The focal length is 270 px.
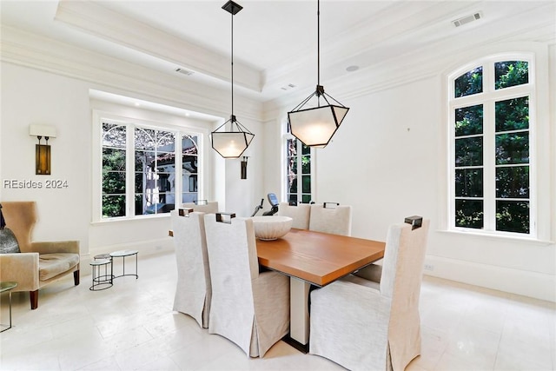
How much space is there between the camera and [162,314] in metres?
2.69

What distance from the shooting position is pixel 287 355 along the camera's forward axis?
6.61 ft

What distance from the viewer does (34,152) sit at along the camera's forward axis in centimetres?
350

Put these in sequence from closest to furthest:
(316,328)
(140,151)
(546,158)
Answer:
(316,328)
(546,158)
(140,151)

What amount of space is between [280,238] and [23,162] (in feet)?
11.4

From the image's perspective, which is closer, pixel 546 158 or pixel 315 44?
pixel 546 158

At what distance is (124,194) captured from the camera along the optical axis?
4859 mm

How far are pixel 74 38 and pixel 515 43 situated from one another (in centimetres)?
559

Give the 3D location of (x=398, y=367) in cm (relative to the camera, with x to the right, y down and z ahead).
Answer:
(78, 118, 172)

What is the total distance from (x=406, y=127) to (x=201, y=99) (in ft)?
12.4

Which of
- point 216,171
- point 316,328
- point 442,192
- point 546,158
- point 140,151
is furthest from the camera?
point 216,171

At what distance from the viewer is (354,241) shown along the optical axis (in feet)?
8.34

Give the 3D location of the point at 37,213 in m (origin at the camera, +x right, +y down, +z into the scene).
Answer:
(-3.13, 0.36, 3.47)

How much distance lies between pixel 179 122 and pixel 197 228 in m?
3.86

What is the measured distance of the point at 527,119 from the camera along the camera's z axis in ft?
10.5

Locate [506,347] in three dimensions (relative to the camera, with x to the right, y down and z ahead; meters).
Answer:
(1.81, 1.28, 2.10)

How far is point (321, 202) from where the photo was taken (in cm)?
517

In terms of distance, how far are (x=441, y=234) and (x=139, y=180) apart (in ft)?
17.0

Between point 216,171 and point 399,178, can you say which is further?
point 216,171

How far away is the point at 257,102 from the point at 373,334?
5.47 metres

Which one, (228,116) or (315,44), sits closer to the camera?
(315,44)

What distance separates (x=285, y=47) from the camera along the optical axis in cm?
432

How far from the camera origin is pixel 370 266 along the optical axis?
2.38 m
